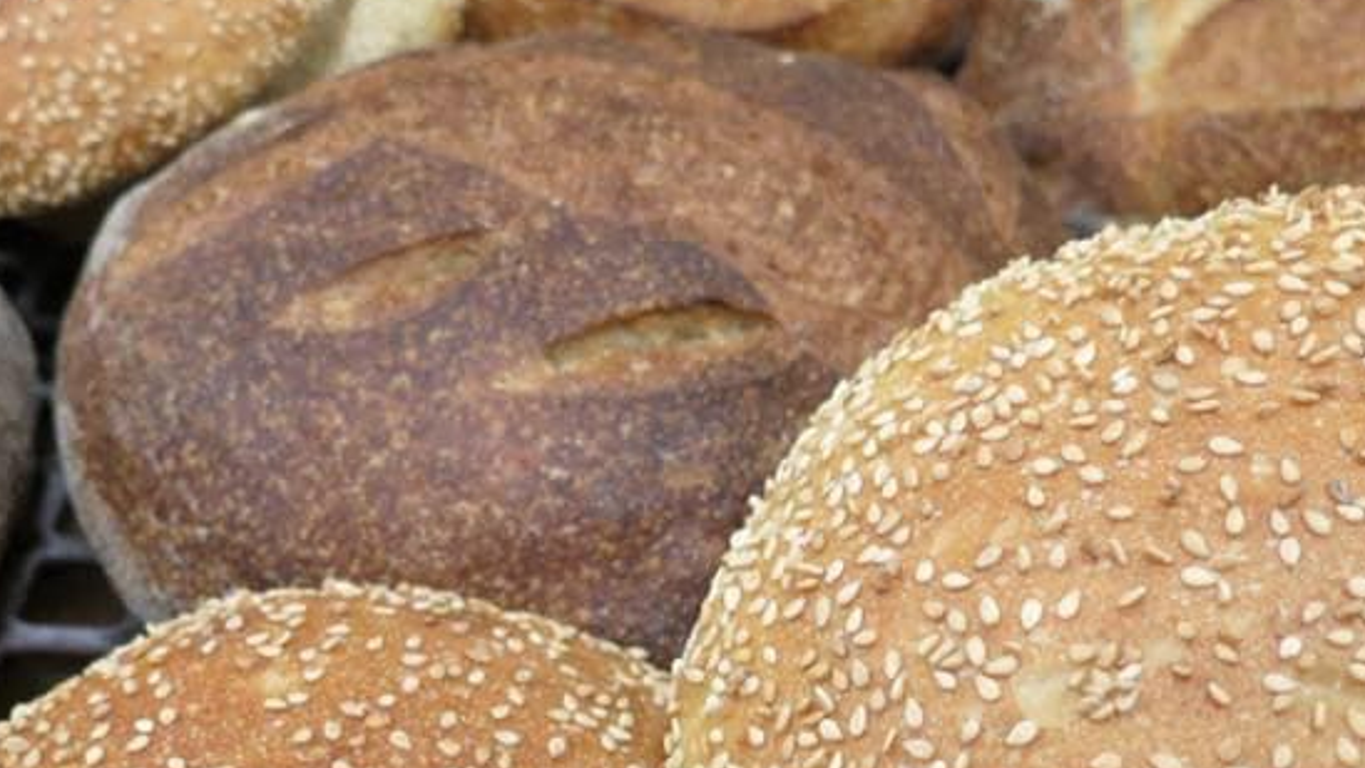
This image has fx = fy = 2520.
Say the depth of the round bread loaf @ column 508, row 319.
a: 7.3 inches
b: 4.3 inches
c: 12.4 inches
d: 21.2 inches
d
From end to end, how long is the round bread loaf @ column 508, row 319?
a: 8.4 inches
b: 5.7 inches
a
